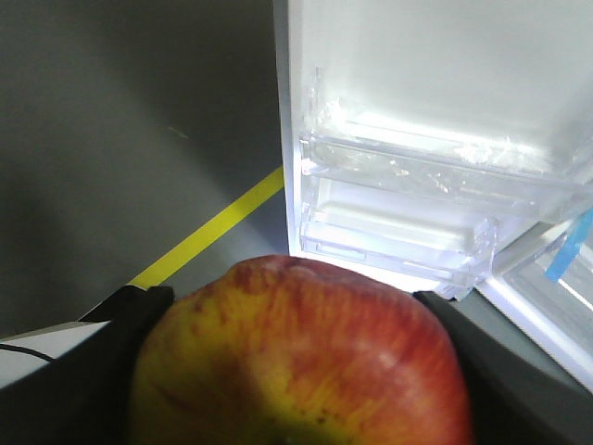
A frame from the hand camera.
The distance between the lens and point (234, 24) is 1491 millimeters.
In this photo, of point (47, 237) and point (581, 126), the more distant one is point (47, 237).
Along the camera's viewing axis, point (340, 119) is 480 millimeters out.
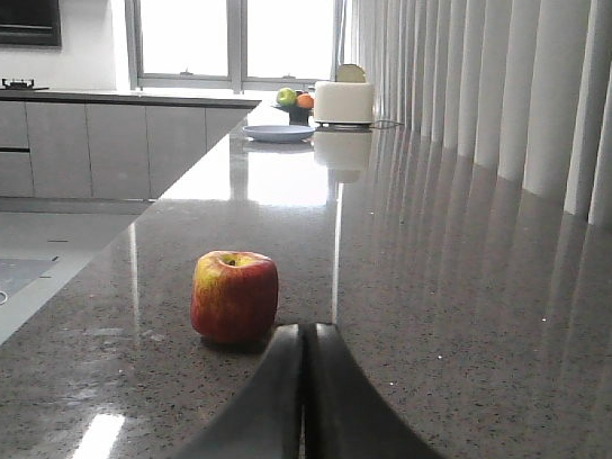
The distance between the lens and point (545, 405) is 368 millimeters.
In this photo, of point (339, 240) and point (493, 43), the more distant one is point (493, 43).
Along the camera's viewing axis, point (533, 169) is 1080 millimeters out.
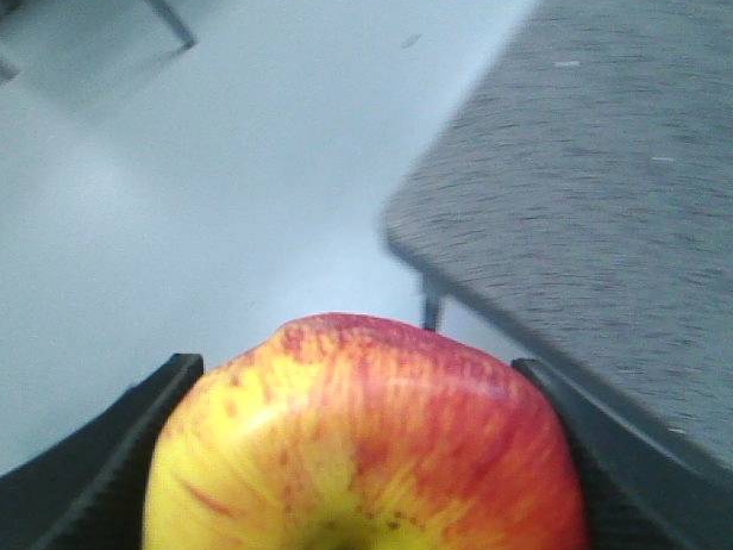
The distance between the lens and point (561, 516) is 84 millimeters.
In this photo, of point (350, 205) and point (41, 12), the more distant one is point (41, 12).
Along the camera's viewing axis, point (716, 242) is 283 millimeters out.
